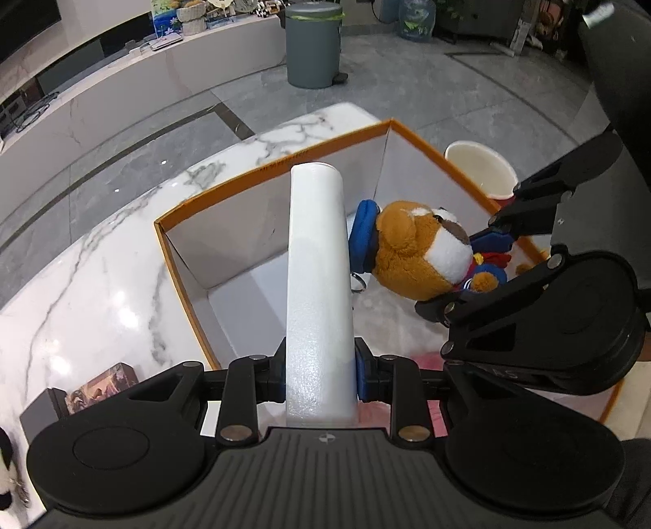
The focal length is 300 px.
In this photo, does the spot at pixel column 213, row 94 lie less than 200 cm from the point the shot was taken from? Answer: yes
Which object has the greater depth, the spot at pixel column 150, row 61 or the spot at pixel column 413, row 371? Answer: The farther one is the spot at pixel column 150, row 61.
I need to know if the spot at pixel column 167, row 102 is closer than 70 cm to the camera. Answer: no
Please tell me whether the spot at pixel column 387, row 134 or the spot at pixel column 483, row 381 is farther from the camera. Answer: The spot at pixel column 387, row 134 is the farther one.
How far does the spot at pixel column 359, row 324 lie from the point of view of this shot? Roughly is fine. Answer: It's about 25 cm away.
